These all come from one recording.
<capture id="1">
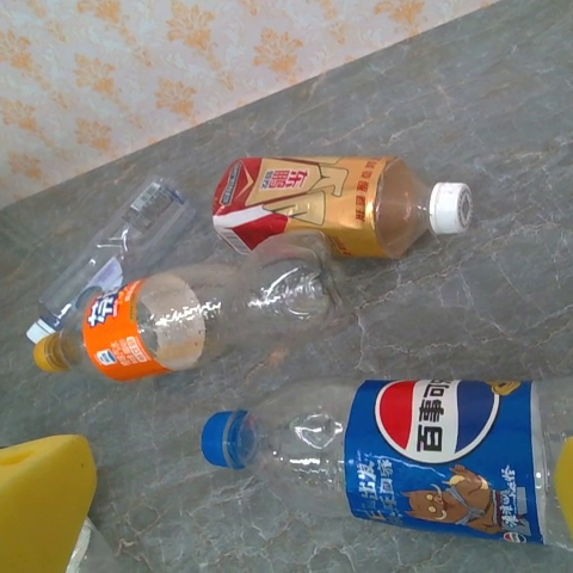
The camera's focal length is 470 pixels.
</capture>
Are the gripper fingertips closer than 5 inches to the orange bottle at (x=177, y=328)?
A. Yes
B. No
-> B. No
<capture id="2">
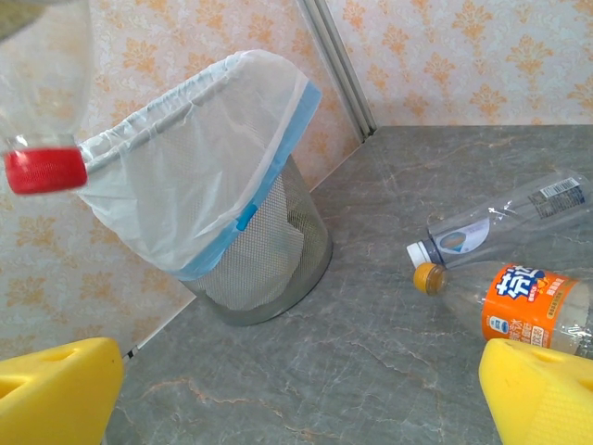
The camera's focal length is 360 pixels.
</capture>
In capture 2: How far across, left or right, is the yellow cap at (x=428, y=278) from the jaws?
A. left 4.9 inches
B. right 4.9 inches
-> B. right 4.9 inches
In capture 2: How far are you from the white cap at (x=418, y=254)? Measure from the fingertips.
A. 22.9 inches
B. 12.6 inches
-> B. 12.6 inches
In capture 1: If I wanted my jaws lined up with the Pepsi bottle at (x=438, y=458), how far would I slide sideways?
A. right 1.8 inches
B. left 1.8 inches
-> A. right 1.8 inches
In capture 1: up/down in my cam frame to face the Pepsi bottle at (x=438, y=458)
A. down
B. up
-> A. down
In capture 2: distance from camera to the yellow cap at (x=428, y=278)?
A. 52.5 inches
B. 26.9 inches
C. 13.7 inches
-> C. 13.7 inches
